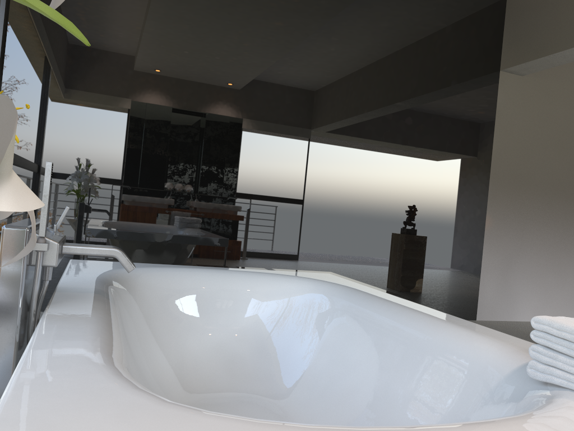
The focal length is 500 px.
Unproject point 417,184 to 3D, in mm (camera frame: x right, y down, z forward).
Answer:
(1131, -222, 4314)

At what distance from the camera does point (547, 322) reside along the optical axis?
110cm

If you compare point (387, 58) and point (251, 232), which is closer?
point (251, 232)

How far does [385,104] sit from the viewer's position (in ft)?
13.7

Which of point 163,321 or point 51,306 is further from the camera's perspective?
point 163,321

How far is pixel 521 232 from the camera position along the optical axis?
474cm

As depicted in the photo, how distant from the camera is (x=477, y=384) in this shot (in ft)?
4.45

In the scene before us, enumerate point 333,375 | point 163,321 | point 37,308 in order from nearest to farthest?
point 37,308 → point 333,375 → point 163,321

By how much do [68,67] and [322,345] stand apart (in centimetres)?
252

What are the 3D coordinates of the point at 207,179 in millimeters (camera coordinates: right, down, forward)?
(-587, -226, 3676)

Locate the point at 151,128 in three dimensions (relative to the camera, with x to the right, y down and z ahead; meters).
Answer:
(-0.96, -0.58, 3.53)

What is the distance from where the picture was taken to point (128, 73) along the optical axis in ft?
11.4

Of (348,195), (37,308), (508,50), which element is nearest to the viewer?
(37,308)

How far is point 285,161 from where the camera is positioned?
153 inches

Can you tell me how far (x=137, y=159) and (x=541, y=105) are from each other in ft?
12.4

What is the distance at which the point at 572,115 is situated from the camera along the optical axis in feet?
16.1

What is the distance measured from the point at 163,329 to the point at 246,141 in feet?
6.37

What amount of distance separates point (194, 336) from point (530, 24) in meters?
3.92

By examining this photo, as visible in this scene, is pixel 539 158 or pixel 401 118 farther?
pixel 539 158

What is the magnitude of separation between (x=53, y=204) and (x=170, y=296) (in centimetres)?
157

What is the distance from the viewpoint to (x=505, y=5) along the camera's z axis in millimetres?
4590

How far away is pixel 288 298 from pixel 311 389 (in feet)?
1.57

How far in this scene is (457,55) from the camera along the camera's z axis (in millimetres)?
4424
